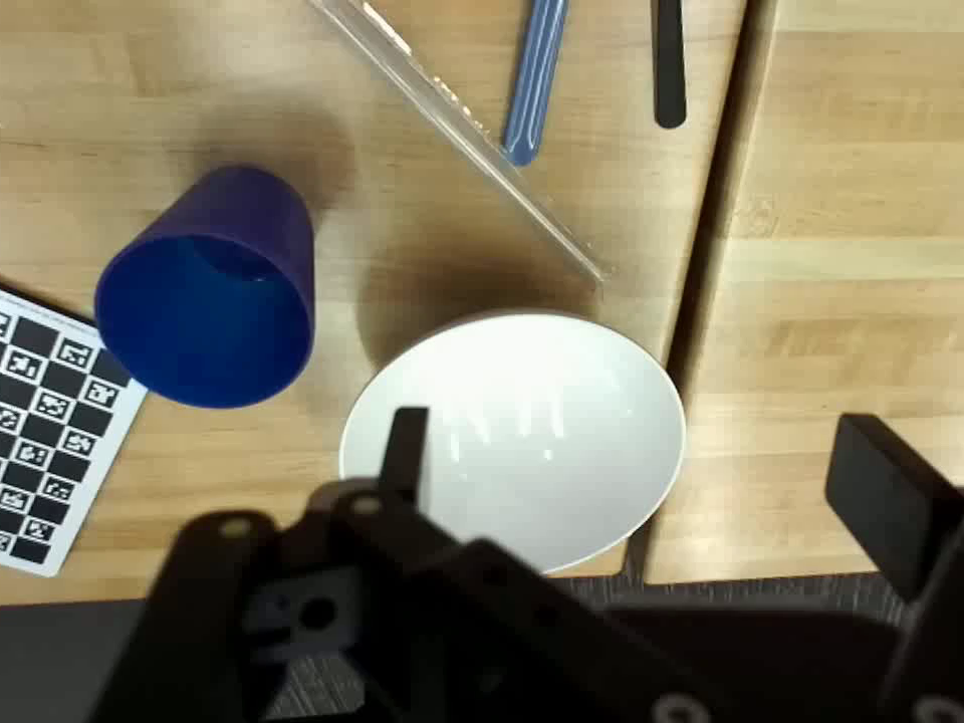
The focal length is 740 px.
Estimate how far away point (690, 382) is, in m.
0.452
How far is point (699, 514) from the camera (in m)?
0.521
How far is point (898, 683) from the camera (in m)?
0.074
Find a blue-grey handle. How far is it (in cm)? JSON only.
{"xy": [523, 134], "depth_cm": 34.4}
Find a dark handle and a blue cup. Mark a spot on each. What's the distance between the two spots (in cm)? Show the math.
Dark handle: pixel (671, 63), depth ≈ 33.7 cm
Blue cup: pixel (206, 287), depth ≈ 35.5 cm
Gap in the image plane ≈ 24.2 cm
Depth gap = 35.5 − 33.7 = 1.8 cm
Total distance = √(gap in the image plane² + depth gap²) = √(24.2² + 1.8²) = 24.3 cm
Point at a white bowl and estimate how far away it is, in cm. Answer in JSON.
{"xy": [550, 400], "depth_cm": 41.8}
